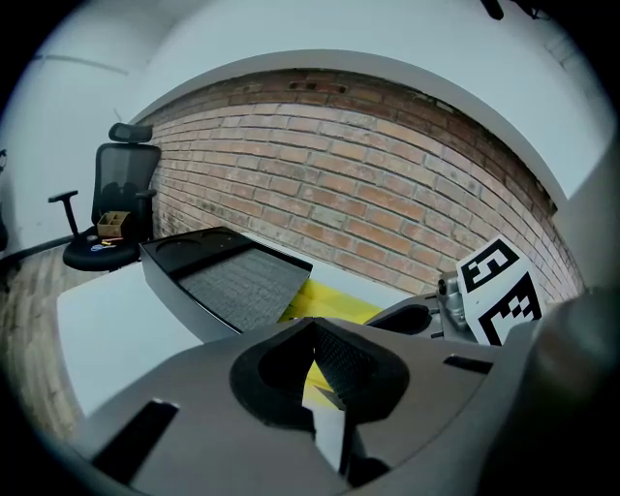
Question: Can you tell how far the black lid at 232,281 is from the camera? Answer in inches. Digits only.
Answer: 7.8

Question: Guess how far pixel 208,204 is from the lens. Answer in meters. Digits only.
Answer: 0.612

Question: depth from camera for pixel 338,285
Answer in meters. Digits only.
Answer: 0.407

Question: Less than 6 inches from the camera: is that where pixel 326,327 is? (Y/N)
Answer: Y

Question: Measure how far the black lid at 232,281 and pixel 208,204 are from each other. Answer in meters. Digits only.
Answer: 0.618

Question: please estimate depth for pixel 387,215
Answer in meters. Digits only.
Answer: 0.433

